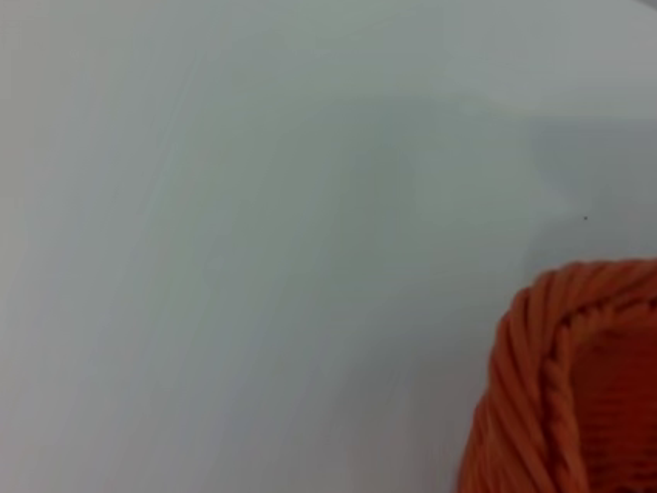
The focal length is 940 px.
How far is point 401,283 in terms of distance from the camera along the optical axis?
1.010ft

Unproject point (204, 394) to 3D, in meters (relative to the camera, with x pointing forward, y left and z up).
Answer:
(0.269, 0.035, -0.042)

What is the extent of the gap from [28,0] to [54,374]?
12.3 cm

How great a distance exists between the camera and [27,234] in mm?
269

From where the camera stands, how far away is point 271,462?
0.880ft

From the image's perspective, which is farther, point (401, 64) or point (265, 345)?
point (401, 64)

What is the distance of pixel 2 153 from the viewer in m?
0.276

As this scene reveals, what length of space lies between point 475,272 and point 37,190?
0.473 ft

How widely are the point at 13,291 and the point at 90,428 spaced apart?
44 mm

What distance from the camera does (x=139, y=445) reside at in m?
0.257

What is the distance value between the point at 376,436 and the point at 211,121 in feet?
0.372

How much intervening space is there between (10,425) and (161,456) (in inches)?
1.59

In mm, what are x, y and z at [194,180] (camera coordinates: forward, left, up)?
(295, 42, 21)

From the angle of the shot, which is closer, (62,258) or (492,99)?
(62,258)

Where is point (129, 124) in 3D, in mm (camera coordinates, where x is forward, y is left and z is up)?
(294, 63, 38)

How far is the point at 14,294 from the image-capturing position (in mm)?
261

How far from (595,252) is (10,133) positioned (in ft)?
0.667

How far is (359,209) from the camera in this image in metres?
0.313

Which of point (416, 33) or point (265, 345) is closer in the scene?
point (265, 345)

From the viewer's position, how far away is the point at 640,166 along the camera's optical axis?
0.369 meters

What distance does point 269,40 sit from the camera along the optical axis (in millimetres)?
328
